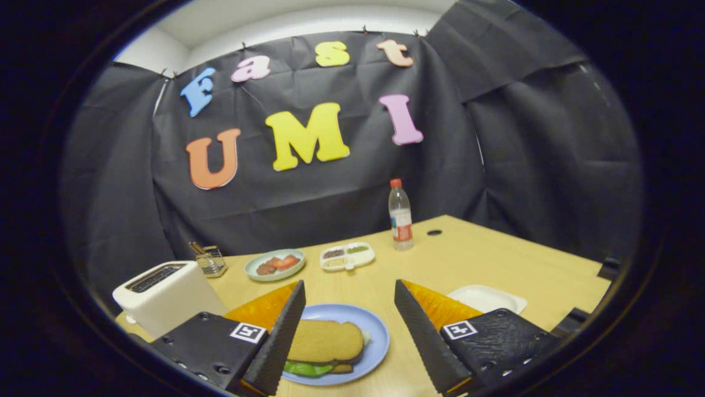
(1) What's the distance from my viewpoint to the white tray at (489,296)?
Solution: It's roughly 22.1 cm from the lens.
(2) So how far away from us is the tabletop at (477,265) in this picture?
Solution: Roughly 35.4 cm from the viewpoint.
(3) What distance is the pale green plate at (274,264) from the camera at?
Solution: Somewhere near 56.4 cm.
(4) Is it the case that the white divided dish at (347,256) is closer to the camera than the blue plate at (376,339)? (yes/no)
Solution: No
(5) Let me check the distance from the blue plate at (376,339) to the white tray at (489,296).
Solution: The distance is about 19.6 cm.
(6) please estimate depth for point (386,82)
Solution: Looks like 87.0 cm.
